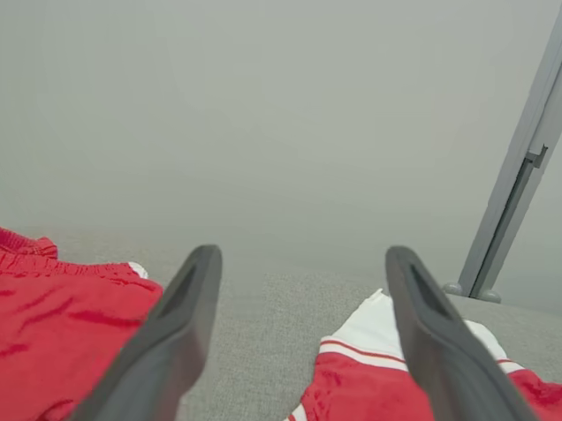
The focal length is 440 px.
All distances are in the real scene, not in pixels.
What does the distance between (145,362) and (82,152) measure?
0.77 metres

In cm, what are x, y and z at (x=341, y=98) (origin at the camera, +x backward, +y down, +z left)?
(-66.6, -17.2, -9.4)

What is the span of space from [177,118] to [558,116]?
59.5 centimetres

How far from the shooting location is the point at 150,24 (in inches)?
26.51

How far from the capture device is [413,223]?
71.6cm

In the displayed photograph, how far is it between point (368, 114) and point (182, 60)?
0.975 ft

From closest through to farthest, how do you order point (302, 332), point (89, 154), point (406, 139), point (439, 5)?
point (302, 332) < point (439, 5) < point (406, 139) < point (89, 154)

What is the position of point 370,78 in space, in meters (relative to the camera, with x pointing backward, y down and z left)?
(-0.649, -0.198, -0.136)

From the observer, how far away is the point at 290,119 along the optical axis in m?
0.69

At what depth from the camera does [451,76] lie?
0.63 metres

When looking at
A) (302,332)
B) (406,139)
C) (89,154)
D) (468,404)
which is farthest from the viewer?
(89,154)

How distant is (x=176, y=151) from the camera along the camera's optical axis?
73.8 centimetres

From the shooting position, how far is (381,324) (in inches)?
14.38

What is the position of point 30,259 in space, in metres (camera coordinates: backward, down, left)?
(-0.344, 0.038, 0.192)

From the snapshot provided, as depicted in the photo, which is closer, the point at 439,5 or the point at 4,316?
the point at 4,316

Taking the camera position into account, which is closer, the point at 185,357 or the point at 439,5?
the point at 185,357

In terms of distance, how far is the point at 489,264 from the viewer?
729mm

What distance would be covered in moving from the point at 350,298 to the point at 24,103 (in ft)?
2.14

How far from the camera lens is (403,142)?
0.67 metres

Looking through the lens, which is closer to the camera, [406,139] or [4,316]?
[4,316]

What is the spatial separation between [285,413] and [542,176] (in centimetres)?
60.3

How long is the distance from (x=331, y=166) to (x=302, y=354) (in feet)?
1.42

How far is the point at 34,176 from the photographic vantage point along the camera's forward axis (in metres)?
0.80
